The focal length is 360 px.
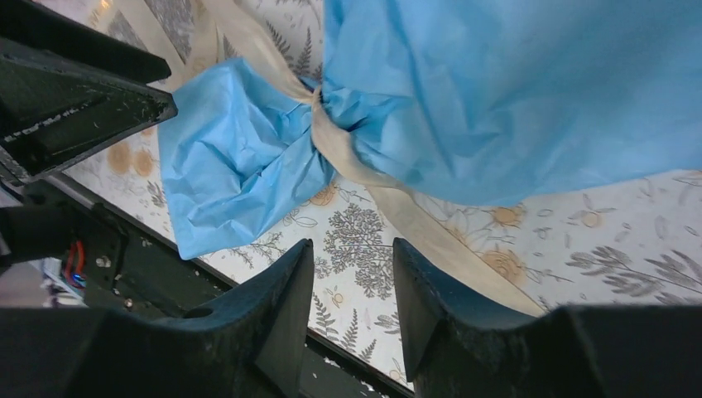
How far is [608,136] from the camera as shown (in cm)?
17.2

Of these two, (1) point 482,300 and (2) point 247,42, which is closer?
(1) point 482,300

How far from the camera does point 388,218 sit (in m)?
0.255

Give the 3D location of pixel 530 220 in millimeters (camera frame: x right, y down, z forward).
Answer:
(114, 11, 232)

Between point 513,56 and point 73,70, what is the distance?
206 millimetres

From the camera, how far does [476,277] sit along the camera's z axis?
248mm

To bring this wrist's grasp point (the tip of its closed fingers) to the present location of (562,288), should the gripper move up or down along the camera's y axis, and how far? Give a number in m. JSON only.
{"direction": "down", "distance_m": 0.036}

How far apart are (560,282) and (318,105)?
191mm

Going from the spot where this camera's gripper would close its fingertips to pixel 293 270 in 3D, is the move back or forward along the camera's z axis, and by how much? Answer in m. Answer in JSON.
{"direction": "back", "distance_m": 0.044}

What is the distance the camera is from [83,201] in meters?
0.419

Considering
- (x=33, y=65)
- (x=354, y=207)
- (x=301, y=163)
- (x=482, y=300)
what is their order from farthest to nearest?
1. (x=354, y=207)
2. (x=301, y=163)
3. (x=33, y=65)
4. (x=482, y=300)

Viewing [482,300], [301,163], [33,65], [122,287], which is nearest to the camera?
[482,300]

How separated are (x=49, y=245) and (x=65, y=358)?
479 mm

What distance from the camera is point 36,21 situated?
0.209 meters

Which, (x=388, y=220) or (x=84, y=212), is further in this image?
(x=84, y=212)

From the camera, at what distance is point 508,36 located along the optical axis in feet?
0.480

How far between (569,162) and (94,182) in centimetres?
47.1

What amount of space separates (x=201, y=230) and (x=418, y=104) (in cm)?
18.0

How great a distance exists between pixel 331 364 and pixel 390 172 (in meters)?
0.182

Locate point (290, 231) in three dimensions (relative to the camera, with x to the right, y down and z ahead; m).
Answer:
(-0.055, 0.024, 0.307)

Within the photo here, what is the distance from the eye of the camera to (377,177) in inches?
9.08

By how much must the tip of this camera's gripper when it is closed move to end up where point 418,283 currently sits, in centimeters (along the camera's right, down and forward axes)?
(1.8, 0.3, -5.4)

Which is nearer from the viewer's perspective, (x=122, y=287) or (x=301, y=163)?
(x=301, y=163)

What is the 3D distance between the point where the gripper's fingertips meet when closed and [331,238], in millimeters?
143

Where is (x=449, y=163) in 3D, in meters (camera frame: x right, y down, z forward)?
(0.048, -0.020, 0.181)

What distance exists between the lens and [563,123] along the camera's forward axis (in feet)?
0.532

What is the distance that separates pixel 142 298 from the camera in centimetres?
38.4
